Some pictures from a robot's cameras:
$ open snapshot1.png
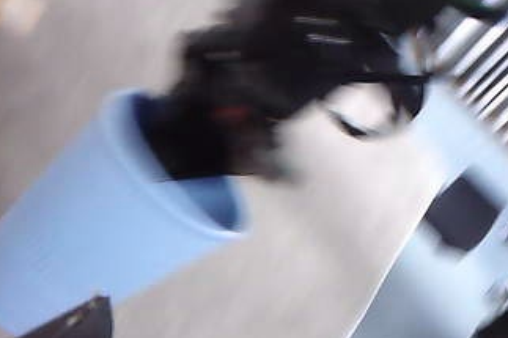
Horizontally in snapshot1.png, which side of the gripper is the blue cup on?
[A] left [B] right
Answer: [A] left
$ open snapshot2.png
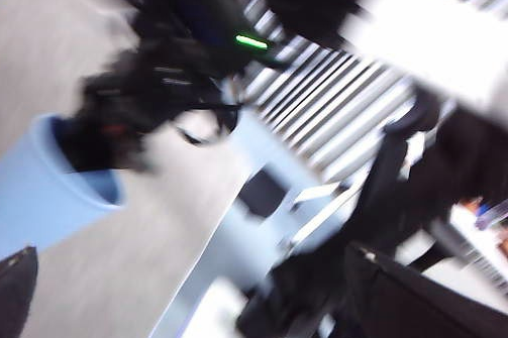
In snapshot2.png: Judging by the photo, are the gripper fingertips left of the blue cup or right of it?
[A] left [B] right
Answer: [B] right
